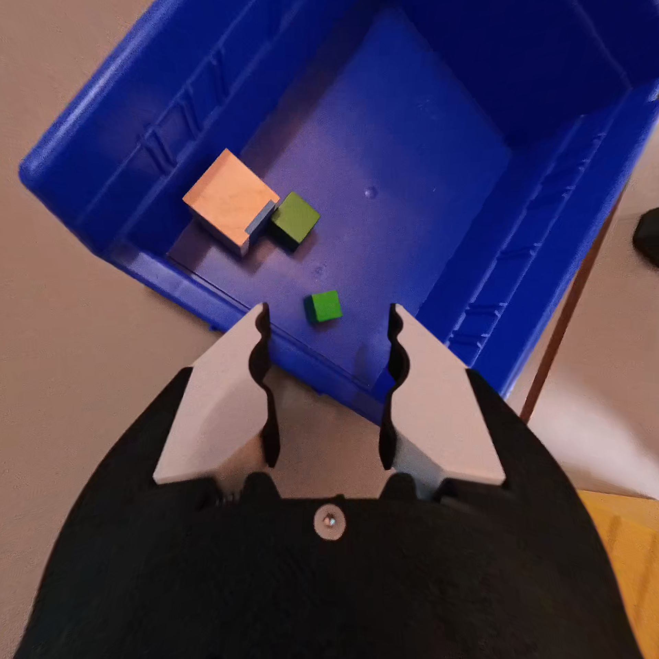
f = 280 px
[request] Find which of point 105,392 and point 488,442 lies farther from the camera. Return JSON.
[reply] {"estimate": "point 105,392"}
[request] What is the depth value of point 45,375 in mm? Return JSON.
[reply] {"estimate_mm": 174}
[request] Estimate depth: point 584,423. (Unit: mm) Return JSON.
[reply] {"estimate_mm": 318}
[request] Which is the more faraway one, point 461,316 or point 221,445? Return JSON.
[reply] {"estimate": "point 461,316"}
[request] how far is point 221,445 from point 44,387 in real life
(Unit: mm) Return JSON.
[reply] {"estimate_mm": 189}
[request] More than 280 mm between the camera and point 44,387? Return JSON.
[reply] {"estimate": false}
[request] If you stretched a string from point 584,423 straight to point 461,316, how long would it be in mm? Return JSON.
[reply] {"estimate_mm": 262}
